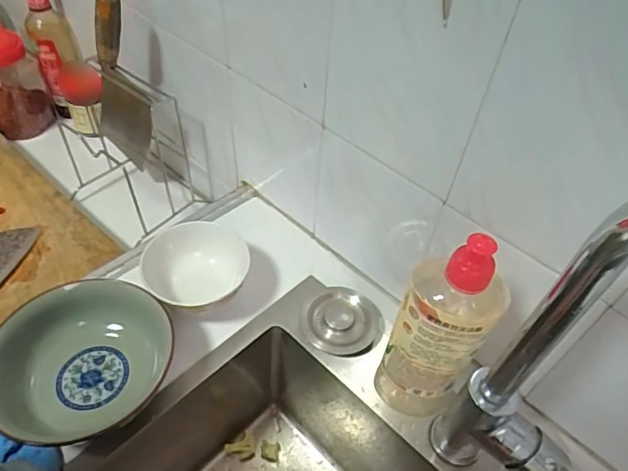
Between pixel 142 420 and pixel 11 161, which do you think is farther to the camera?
pixel 11 161

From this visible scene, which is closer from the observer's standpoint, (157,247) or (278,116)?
(157,247)

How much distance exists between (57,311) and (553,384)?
485mm

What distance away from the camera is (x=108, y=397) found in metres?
0.459

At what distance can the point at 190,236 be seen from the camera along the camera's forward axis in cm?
54.3

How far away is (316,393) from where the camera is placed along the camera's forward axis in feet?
2.378

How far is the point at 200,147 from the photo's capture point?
761mm

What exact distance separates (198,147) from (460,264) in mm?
533

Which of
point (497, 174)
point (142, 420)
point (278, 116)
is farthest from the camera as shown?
point (278, 116)

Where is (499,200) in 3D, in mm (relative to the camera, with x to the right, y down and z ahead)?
(150, -28, 396)

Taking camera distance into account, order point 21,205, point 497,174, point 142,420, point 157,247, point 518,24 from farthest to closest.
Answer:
1. point 21,205
2. point 157,247
3. point 142,420
4. point 497,174
5. point 518,24

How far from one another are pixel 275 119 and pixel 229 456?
433 millimetres

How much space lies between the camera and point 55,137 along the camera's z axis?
80.7 centimetres

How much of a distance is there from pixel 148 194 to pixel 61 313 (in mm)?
337

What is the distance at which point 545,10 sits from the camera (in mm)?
296

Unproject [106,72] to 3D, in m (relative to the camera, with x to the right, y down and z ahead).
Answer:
(-0.269, -0.211, 0.633)

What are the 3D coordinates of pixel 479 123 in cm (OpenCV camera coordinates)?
(12.4, -8.4, 36.8)

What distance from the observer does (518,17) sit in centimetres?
30.6

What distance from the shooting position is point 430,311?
1.164 ft

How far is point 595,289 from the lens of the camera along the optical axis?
27.2 centimetres

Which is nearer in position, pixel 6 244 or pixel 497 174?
pixel 497 174

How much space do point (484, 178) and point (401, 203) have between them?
0.633ft

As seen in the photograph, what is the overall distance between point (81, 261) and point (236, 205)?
0.211 meters
